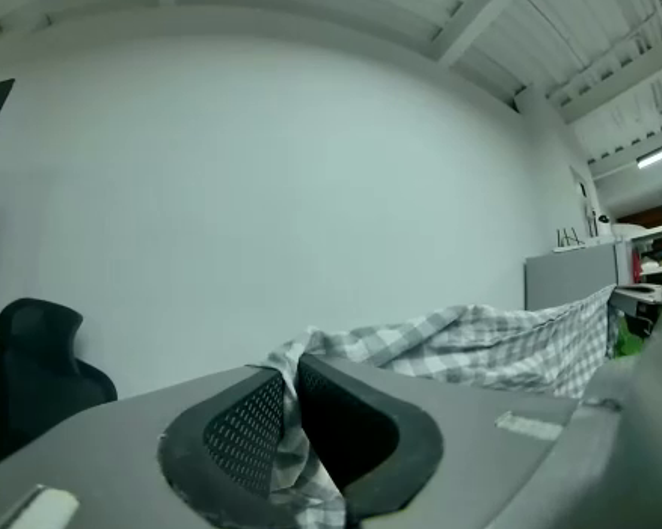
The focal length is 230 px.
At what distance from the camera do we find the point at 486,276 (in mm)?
992

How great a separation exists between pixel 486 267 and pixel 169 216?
129.2cm

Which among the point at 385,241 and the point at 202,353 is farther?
the point at 385,241

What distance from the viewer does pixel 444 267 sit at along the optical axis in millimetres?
900

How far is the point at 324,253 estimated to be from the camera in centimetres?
73.0

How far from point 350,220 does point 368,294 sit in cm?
25.5

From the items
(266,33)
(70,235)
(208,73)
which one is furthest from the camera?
(266,33)

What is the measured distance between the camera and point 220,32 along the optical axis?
0.647m

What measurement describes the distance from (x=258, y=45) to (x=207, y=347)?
1.235 metres

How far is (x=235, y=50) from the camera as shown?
668mm

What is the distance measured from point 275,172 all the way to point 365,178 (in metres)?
0.334

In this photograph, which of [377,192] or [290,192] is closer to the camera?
[290,192]

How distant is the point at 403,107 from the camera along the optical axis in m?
0.927

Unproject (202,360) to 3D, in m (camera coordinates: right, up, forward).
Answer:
(-0.361, -0.295, 0.578)

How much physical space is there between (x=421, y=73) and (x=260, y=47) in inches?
35.42

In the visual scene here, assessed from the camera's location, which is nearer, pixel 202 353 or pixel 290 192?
pixel 202 353

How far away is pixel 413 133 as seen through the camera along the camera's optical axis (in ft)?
3.038

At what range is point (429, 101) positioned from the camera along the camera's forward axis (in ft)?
3.281

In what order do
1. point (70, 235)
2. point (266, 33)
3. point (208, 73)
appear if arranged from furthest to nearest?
1. point (266, 33)
2. point (208, 73)
3. point (70, 235)

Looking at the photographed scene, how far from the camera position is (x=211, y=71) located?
629 millimetres

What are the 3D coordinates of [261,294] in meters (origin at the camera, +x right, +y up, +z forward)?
(-0.203, -0.093, 0.652)

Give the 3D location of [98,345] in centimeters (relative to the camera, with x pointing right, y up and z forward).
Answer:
(-68.6, -28.0, 46.0)

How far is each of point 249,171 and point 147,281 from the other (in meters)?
0.477
